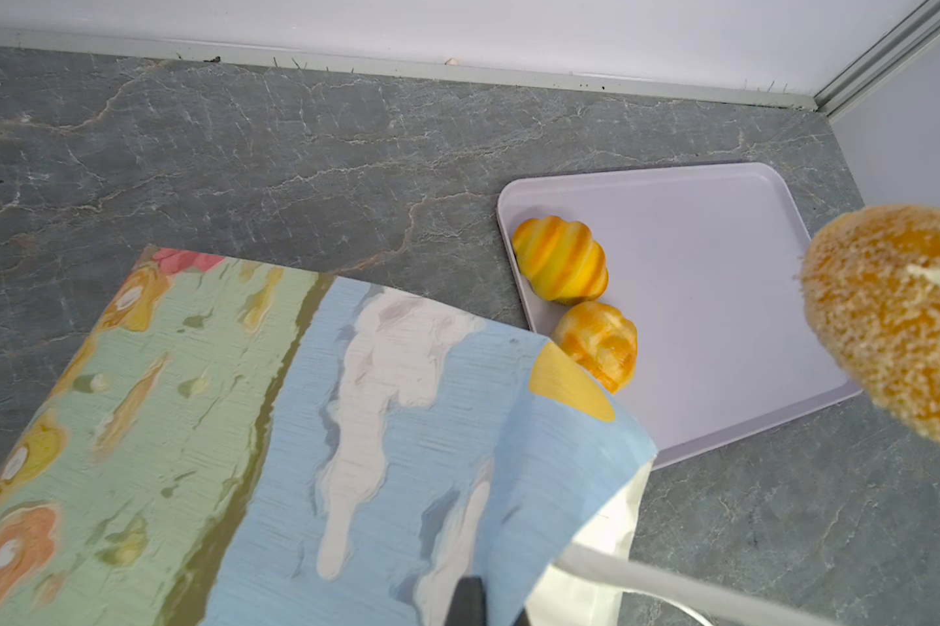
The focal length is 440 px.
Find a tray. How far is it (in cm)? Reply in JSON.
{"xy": [701, 234], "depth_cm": 47.7}
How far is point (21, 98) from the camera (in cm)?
32.4
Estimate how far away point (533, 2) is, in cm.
42.7
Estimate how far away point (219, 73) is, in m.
0.375
